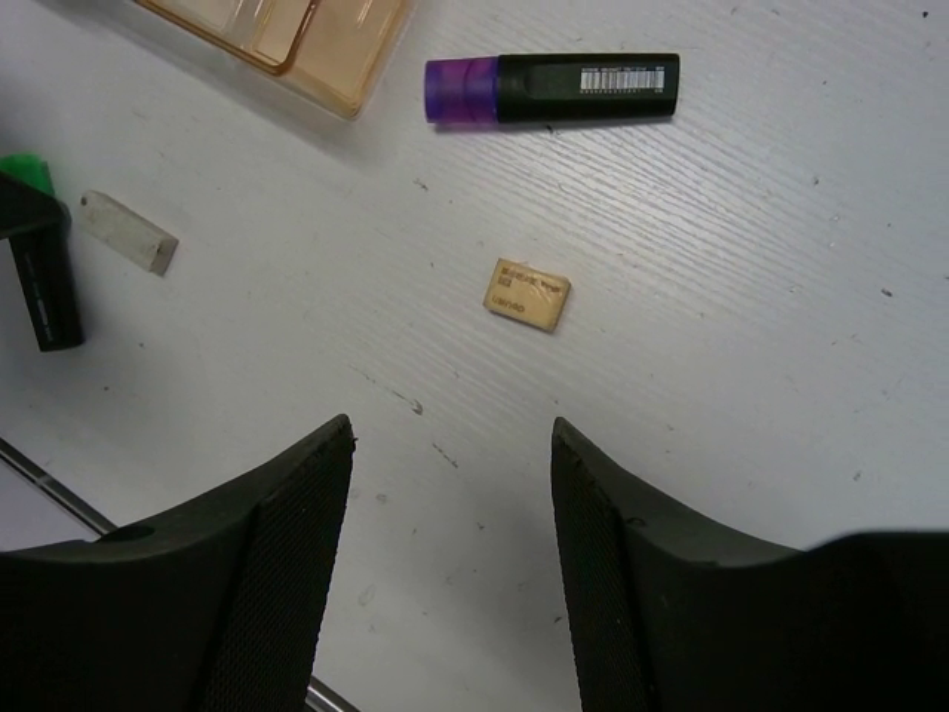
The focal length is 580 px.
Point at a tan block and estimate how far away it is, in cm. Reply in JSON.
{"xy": [527, 292], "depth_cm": 24.8}
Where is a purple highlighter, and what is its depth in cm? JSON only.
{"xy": [558, 89], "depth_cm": 23.7}
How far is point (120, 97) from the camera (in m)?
0.30
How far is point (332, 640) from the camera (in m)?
0.30
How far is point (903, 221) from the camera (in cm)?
22.2
